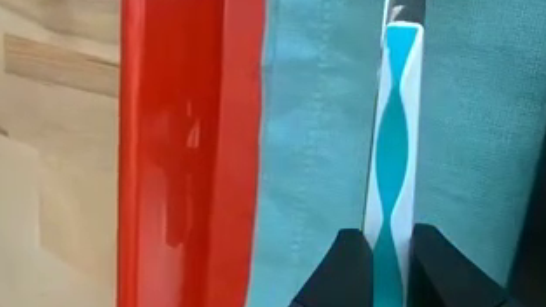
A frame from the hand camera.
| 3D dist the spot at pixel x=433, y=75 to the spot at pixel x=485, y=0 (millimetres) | 19 |
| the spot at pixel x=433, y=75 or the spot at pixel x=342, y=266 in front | spot at pixel x=342, y=266 |
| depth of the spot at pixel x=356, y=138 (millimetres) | 138 |
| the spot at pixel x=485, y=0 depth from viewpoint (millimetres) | 114 |
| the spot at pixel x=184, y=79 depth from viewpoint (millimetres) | 168 |
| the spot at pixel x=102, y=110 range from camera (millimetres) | 212 |
